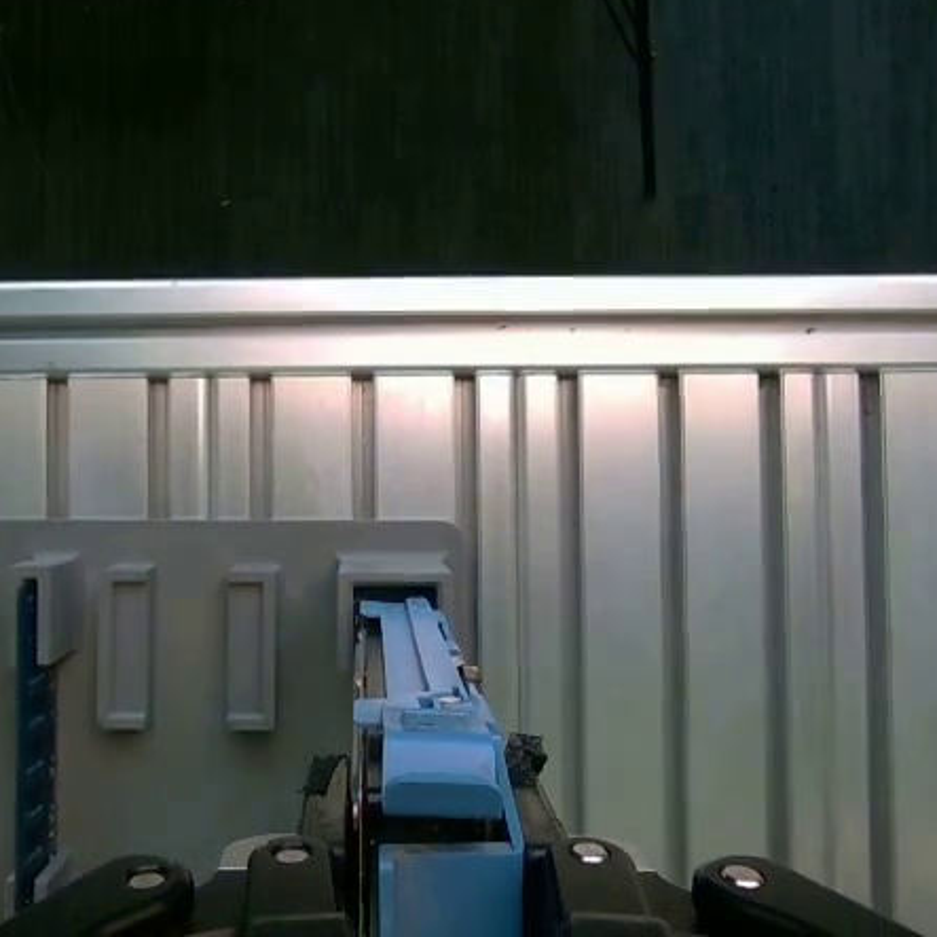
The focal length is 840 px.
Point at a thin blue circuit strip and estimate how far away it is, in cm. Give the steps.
Pixel: (34, 794)
Edges: (35, 589), (35, 876)
Size in pixels = 876 - 589 = 287 px
Actual size ≈ 10.3 cm
Distance = focal length × actual size / size in pixels = 840 × 10.3 / 287 = 30.1 cm
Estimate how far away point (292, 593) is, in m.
0.313
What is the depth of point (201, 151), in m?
1.133
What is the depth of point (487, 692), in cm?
32.1
